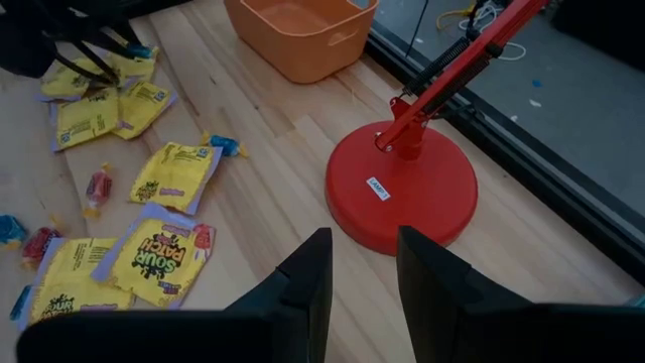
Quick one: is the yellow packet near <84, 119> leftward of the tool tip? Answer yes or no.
Yes
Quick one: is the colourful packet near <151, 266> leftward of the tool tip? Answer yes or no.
Yes
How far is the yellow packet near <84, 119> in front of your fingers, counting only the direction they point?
27.5 centimeters
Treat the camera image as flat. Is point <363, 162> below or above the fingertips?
Above
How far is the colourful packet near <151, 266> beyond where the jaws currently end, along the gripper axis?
13.6 centimeters
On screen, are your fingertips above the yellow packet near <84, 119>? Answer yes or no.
No
